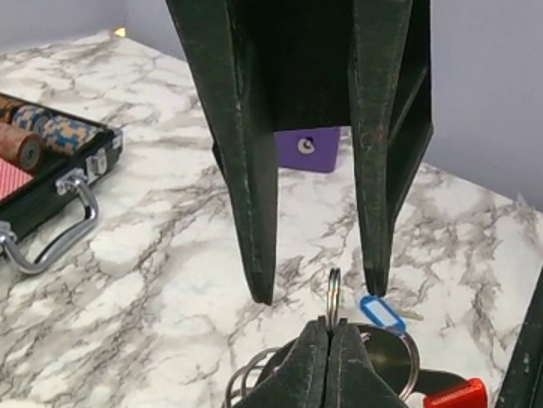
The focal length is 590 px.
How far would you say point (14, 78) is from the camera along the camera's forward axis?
29.91 inches

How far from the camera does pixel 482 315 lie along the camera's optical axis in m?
0.51

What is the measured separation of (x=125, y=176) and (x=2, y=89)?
0.724 ft

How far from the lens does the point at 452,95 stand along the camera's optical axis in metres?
0.77

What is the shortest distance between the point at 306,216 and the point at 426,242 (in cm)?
12.9

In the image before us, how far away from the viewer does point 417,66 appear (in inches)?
7.47

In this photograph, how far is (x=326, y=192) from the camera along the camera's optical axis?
2.142 ft

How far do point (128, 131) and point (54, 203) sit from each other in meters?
0.19

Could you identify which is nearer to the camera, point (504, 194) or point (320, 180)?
point (320, 180)

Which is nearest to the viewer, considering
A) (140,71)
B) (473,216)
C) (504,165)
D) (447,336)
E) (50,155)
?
(447,336)

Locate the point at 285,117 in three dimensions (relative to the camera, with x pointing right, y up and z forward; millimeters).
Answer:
(5, 28, 200)

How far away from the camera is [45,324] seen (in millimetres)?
429

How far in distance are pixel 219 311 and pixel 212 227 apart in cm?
11.5

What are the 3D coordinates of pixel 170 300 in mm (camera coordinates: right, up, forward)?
(-78, -76, 469)

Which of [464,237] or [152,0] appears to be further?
[152,0]

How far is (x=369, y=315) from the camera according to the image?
48.5 centimetres

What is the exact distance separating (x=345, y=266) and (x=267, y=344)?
13.2cm

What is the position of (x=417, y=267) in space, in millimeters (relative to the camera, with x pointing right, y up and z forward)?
(143, -62, 559)

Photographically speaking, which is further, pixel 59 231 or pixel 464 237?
pixel 464 237

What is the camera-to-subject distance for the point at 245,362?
0.42m

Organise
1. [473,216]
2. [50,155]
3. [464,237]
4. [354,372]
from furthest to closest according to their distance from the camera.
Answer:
1. [473,216]
2. [464,237]
3. [50,155]
4. [354,372]

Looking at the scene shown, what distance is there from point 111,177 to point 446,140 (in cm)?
44.0

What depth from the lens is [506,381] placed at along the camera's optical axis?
445 mm
